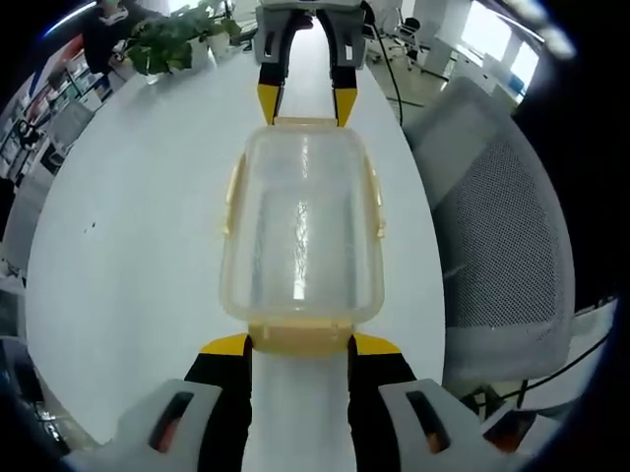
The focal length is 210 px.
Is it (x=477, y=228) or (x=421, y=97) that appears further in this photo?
(x=421, y=97)

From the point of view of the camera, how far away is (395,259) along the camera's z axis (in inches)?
9.24

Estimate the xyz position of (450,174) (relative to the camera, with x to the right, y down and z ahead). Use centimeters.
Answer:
(22.1, -10.0, 26.3)

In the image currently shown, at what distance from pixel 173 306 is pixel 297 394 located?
17.6 cm

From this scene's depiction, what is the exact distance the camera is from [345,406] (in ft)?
0.561

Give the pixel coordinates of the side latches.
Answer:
(375, 202)

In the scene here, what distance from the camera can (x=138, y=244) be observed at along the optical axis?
230 mm

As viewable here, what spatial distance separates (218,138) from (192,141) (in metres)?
0.054

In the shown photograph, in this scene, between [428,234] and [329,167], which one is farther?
[428,234]

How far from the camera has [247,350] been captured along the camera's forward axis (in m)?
0.090

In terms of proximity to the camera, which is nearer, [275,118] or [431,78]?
[275,118]

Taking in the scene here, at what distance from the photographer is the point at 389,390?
5.4 cm

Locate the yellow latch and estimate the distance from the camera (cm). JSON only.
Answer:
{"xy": [300, 337], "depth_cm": 10.5}

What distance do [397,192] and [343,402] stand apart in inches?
10.86

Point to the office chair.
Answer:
(502, 226)

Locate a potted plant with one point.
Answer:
(172, 38)

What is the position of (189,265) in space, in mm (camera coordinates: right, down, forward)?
(-146, 34, 224)

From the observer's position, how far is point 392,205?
0.858 feet

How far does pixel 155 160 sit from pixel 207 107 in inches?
6.32

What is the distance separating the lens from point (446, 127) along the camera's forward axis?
25.5 cm

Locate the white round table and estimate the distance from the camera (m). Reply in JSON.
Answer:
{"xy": [138, 216], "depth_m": 0.246}

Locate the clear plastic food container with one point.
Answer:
[300,236]

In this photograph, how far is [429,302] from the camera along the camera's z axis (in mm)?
216
